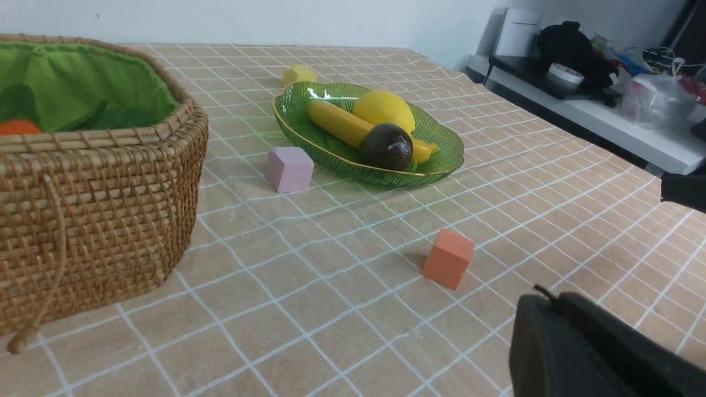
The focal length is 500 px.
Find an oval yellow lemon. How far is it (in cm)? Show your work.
Pixel: (381, 108)
Edge pixels: (356, 101), (413, 117)
Apparent span = sqrt((413 - 356)**2 + (117 - 101)**2) = 59 px
Actual span ~ 7.6 cm
Depth = focal length * actual span / apparent span = 500 * 7.6 / 59 = 64.4 cm
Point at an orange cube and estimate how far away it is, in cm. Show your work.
Pixel: (449, 257)
Edge pixels: (438, 282), (460, 234)
Apparent span = sqrt((460 - 438)**2 + (282 - 234)**2) = 53 px
Actual span ~ 4.9 cm
Depth = focal length * actual span / apparent span = 500 * 4.9 / 53 = 46.2 cm
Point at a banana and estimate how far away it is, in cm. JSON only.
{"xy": [339, 123], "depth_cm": 63.9}
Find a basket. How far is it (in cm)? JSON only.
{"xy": [99, 186], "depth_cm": 28.5}
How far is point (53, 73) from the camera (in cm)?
38.0
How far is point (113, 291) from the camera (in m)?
0.34
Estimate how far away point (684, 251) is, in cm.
67.6
